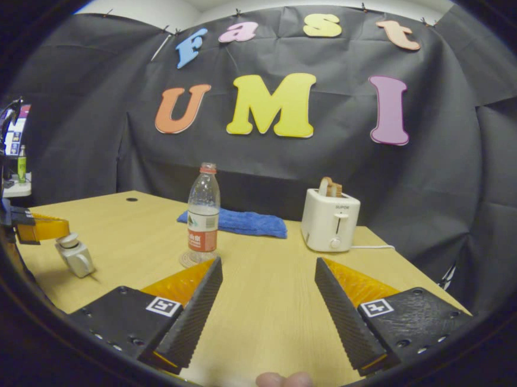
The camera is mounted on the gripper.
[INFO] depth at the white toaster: 47.6 centimeters
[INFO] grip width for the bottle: 5.7 centimeters
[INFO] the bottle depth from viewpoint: 32.6 centimeters
